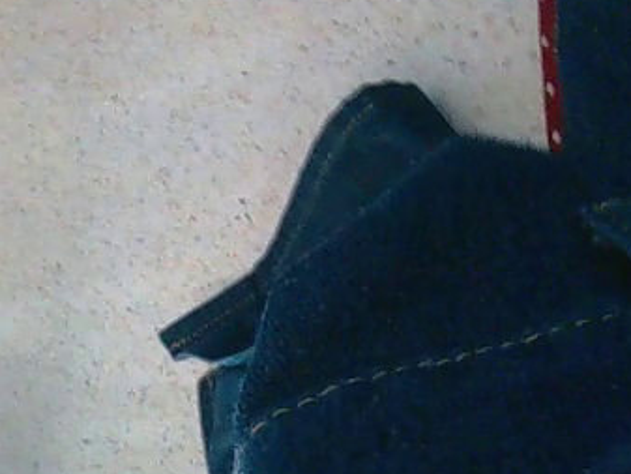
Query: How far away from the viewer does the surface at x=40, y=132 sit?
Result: The distance from the camera to the surface at x=40, y=132 is 0.515m.
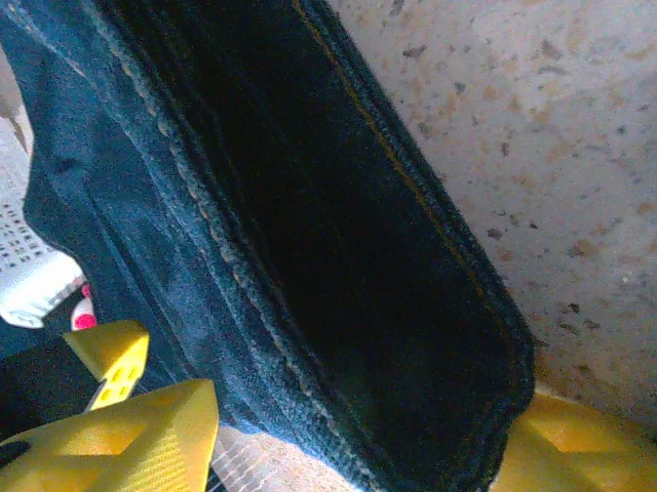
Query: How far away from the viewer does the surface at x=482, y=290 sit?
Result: The distance from the camera to the surface at x=482, y=290 is 0.072m.
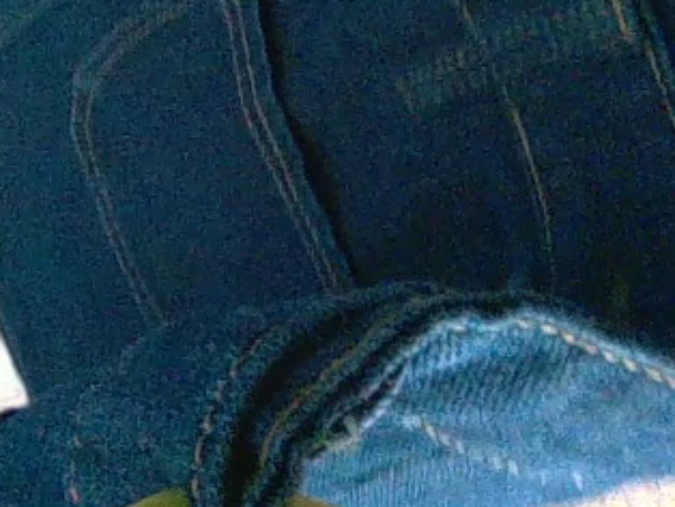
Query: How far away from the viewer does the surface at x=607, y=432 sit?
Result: The distance from the camera to the surface at x=607, y=432 is 0.171m.
